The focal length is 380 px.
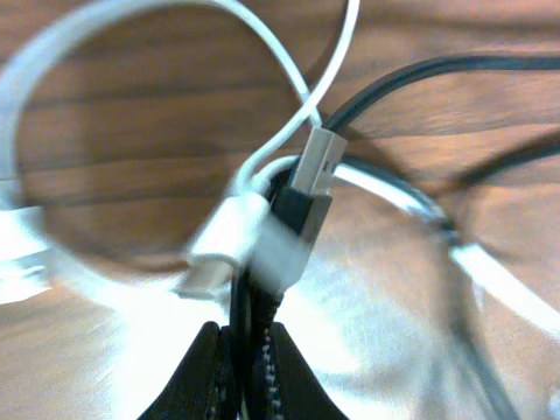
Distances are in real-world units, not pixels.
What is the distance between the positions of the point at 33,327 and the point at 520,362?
0.537 feet

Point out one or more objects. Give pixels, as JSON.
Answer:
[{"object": "black cable", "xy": [429, 68]}]

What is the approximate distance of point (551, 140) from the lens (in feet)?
0.411

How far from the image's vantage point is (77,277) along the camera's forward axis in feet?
0.346

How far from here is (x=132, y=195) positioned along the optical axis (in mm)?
104

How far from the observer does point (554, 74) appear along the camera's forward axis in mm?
121

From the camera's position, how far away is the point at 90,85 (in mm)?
96

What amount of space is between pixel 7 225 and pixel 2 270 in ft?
0.044

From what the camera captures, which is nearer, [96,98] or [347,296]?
[96,98]

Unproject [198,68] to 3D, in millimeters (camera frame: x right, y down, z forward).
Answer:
(-22, -38, 101)

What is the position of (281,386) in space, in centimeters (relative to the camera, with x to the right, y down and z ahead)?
(0.0, 3.0, 6.4)

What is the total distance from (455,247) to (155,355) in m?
0.101

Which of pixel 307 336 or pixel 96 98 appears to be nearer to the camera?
pixel 96 98

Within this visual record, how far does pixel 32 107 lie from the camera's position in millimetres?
94

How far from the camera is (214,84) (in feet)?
0.335

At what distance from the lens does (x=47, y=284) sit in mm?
104

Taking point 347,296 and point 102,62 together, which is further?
point 347,296

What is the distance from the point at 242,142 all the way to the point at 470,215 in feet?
0.250
